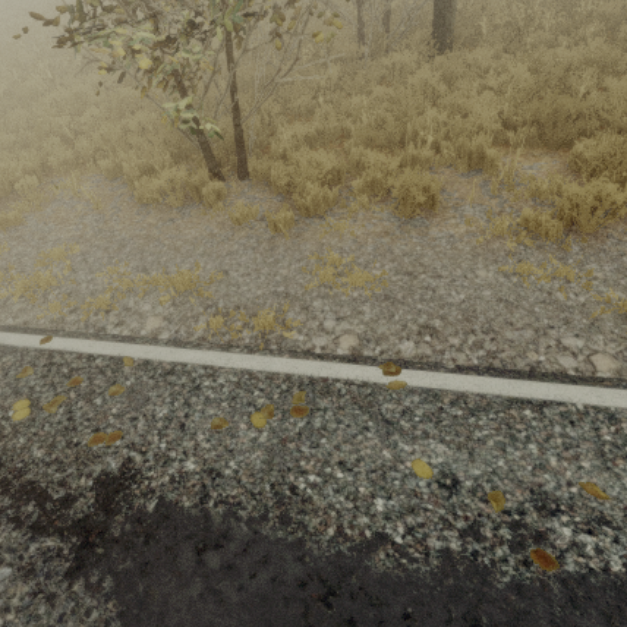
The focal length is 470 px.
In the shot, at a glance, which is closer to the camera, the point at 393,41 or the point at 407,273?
the point at 407,273

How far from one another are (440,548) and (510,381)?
56.2 inches

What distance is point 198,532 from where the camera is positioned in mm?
3172

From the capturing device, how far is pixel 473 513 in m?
3.21

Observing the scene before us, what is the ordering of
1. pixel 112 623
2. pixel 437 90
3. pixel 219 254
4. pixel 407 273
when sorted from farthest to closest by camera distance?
pixel 437 90, pixel 219 254, pixel 407 273, pixel 112 623

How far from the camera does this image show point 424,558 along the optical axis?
3.04 metres

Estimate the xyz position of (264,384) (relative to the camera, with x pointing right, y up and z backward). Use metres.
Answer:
(-0.43, -0.58, -3.99)

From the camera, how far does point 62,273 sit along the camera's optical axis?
215 inches

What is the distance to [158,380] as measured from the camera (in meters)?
4.08

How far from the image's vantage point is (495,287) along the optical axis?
4.77m

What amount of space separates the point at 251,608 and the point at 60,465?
71.2 inches

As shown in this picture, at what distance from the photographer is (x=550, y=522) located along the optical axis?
317 centimetres

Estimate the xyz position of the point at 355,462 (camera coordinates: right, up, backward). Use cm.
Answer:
(27, -103, -347)

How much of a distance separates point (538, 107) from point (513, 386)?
4422 millimetres

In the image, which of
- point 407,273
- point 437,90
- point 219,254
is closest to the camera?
point 407,273

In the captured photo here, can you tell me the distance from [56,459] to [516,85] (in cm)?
766

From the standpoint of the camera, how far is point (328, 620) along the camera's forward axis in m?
2.83

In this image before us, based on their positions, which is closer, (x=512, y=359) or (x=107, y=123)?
(x=512, y=359)

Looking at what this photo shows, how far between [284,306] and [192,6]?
3725 mm

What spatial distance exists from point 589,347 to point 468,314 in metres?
0.94

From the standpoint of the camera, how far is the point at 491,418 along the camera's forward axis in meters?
3.68

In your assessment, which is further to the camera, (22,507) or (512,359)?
(512,359)

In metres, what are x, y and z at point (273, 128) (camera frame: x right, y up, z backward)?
(-0.68, 3.07, -7.44)
